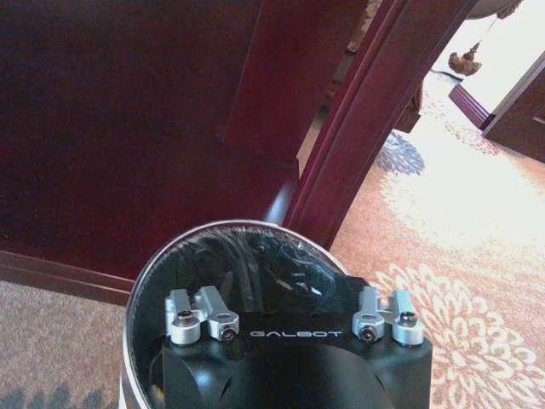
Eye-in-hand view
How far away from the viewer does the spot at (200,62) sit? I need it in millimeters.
681
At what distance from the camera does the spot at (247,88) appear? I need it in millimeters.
709
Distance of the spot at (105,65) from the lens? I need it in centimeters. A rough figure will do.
68
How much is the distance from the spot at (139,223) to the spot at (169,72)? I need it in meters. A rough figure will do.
0.34
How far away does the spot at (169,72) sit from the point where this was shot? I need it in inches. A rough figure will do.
27
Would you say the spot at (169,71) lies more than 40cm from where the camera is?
yep
